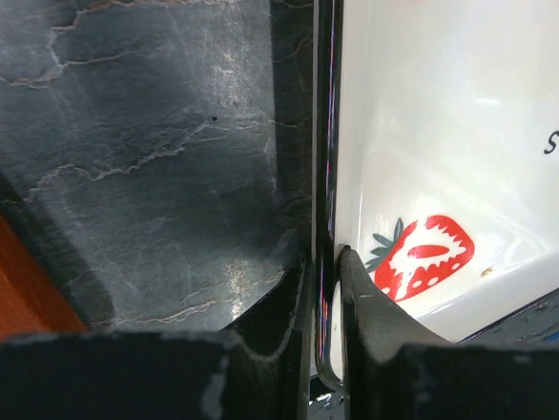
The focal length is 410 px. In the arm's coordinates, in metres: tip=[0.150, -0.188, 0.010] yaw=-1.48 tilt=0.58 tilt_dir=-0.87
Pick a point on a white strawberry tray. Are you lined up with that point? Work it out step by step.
White strawberry tray: pixel (535, 94)
Where the gripper would land: (327, 259)
Offset right in the image ≈ 0.096 m
Offset up in the image ≈ 0.046 m
Image right, in the arm's axes = (cos(yaw), sin(yaw)) = (cos(-1.48), sin(-1.48)) = (0.091, -0.996)
Image up, in the arm's axes = (-sin(yaw), cos(yaw)) = (0.996, 0.091)
Move = offset right × image right + offset up × image up = 0.096 × (0.091, -0.996) + 0.046 × (0.996, 0.091) = (0.055, -0.091) m
New position = tip + move = (0.150, -0.188) + (0.055, -0.091) = (0.205, -0.279) m
Length of the move = √(0.055² + (-0.091)²) = 0.106 m
Lined up (within 0.02 m)? 0.106 ≥ 0.02, so no
